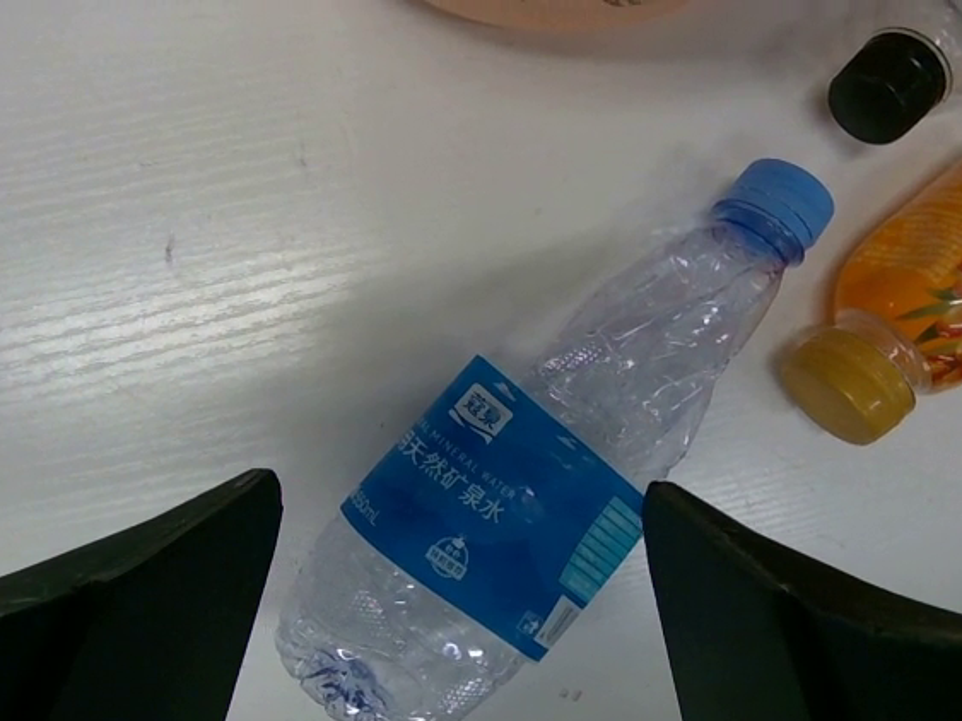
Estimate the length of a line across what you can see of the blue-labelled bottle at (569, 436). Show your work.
Physical size ≈ 21.4 cm
Opposite edges: (326, 711), (804, 171)
Apparent size = √((804 - 326)² + (711 - 171)²) = 721 px
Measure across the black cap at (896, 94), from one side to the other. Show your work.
Physical size ≈ 2.9 cm
Opposite edges: (856, 54), (920, 118)
Apparent size = √((920 - 856)² + (118 - 54)²) = 91 px
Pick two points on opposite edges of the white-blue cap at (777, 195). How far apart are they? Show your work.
Physical size ≈ 3.1 cm
Opposite edges: (739, 177), (829, 220)
Apparent size = √((829 - 739)² + (220 - 177)²) = 100 px
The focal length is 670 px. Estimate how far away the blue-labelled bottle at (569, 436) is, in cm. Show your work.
Depth = focal length · physical size / apparent size = 670 · 21.4 / 721 = 19.9 cm
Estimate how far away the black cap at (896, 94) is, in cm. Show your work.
Depth = focal length · physical size / apparent size = 670 · 2.9 / 91 = 21.4 cm
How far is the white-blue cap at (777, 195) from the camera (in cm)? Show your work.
Depth = focal length · physical size / apparent size = 670 · 3.1 / 100 = 20.8 cm
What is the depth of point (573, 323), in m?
0.216
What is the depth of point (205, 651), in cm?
11.3
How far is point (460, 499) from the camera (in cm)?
19.6
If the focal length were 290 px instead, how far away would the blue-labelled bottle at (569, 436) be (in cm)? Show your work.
Depth = focal length · physical size / apparent size = 290 · 21.4 / 721 = 8.6 cm
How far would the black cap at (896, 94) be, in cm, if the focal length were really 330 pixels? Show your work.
Depth = focal length · physical size / apparent size = 330 · 2.9 / 91 = 10.5 cm
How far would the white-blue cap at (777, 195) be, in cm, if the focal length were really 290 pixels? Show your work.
Depth = focal length · physical size / apparent size = 290 · 3.1 / 100 = 9.0 cm
